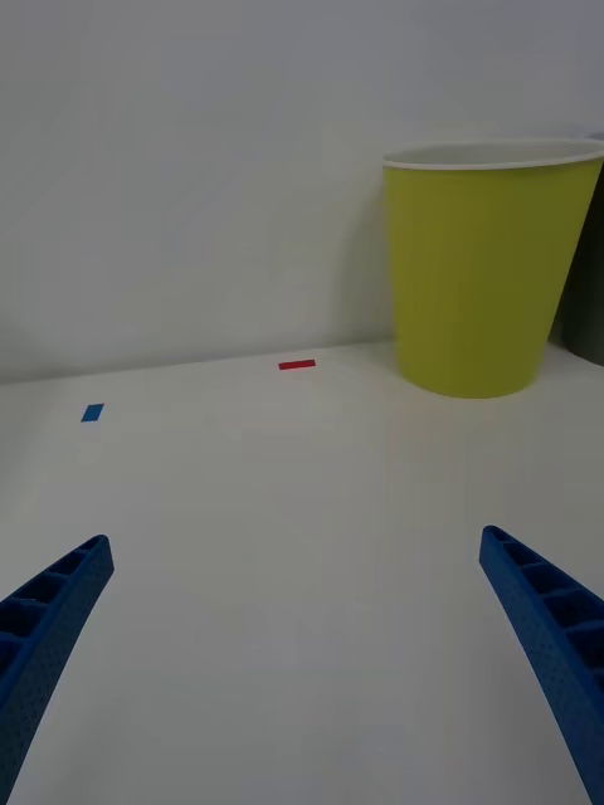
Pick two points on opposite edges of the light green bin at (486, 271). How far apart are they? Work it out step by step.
Actual size ≈ 27.9 cm
Edge pixels: (492, 144), (510, 393)
Size in the image = √((510 - 492)² + (393 - 144)²) = 250 px
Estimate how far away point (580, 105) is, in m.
0.544
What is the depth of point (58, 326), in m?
0.616
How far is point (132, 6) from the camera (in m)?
0.462
